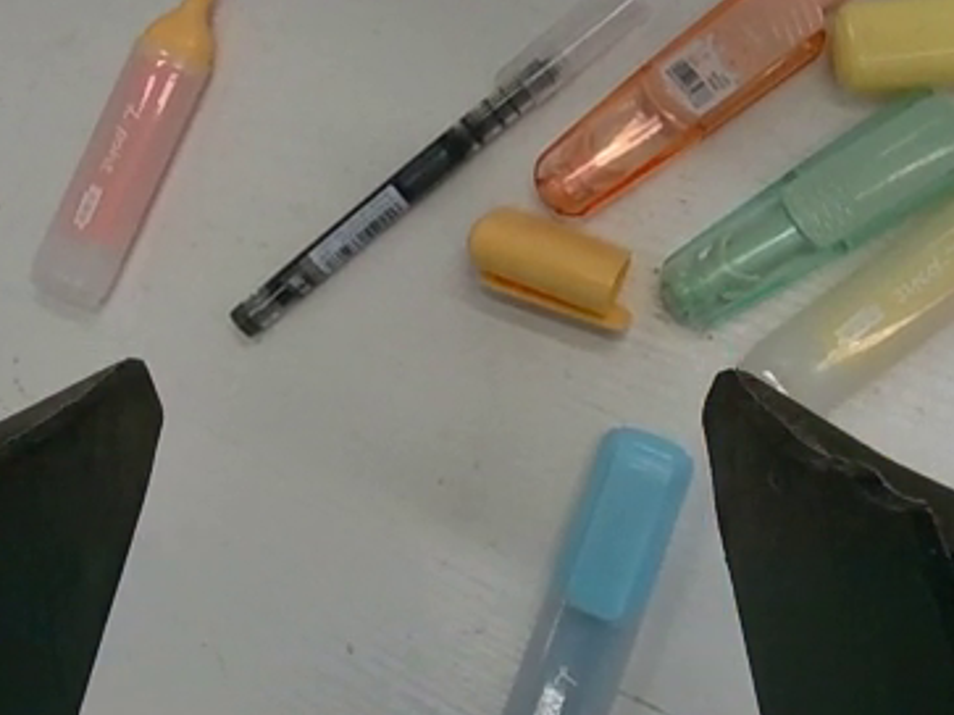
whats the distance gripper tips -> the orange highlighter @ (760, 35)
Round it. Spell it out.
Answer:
sixteen centimetres
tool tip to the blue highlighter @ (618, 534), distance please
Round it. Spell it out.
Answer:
twelve centimetres
